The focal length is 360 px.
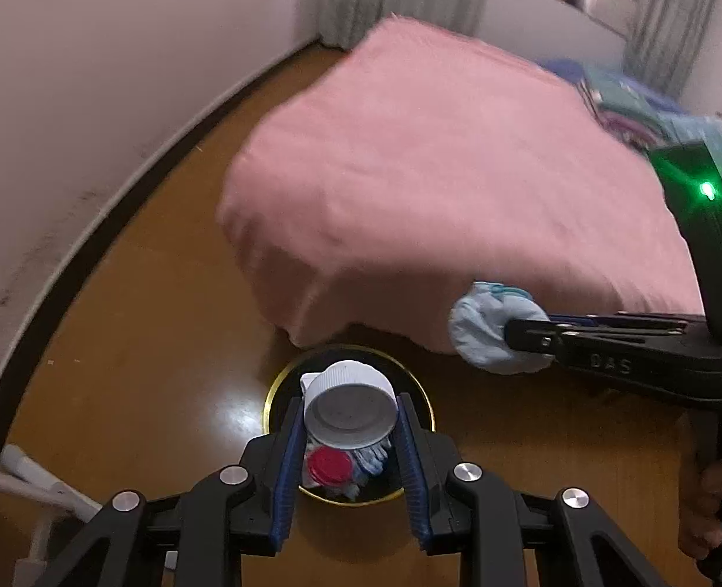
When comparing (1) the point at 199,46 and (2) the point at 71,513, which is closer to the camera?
(2) the point at 71,513

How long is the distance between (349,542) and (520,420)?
1.615ft

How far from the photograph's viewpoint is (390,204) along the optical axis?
0.489 m

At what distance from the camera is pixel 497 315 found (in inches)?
8.57

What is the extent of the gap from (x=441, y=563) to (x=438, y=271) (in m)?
0.575

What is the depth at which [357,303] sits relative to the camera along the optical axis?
526 mm

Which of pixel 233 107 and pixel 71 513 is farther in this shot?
pixel 233 107

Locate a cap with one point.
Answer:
(349, 411)

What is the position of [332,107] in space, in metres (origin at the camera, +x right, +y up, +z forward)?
(-0.054, 0.377, 0.660)

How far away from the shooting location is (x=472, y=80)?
107.4cm

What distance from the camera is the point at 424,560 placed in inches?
22.08

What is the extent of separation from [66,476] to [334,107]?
0.961 meters

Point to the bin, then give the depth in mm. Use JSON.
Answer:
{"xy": [280, 385], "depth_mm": 498}

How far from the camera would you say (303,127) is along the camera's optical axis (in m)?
0.584

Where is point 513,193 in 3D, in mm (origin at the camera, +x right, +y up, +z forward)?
(283, 189, 612)

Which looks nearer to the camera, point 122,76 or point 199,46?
point 122,76

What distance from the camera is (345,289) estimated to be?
0.494 m

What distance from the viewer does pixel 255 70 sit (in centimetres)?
149.7

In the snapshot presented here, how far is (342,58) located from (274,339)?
7.378 ft
